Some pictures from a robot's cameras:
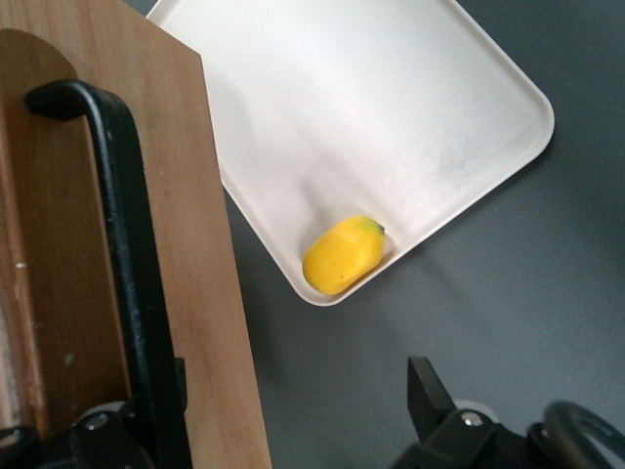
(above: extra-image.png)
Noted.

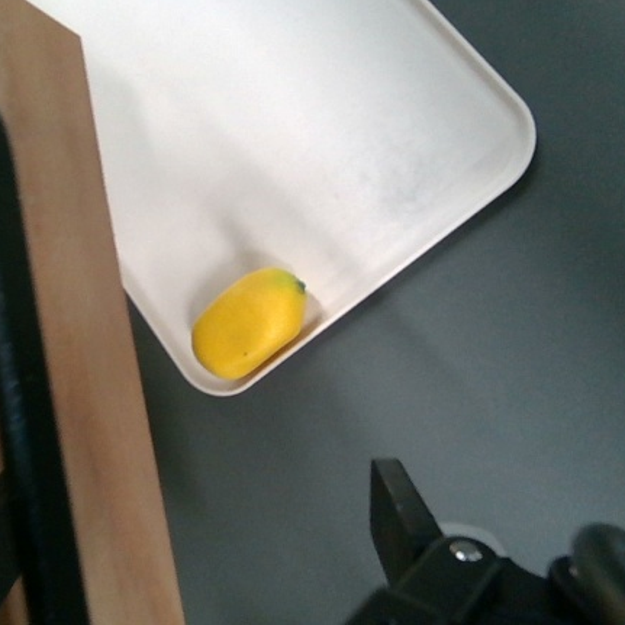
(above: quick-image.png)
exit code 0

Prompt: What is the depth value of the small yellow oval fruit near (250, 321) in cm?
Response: The small yellow oval fruit near (250, 321) sits about 32.9 centimeters away.

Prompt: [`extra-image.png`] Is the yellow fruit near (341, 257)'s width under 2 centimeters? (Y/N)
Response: N

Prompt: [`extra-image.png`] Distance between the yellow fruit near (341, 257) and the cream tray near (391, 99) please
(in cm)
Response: Close to 15.0 centimeters.

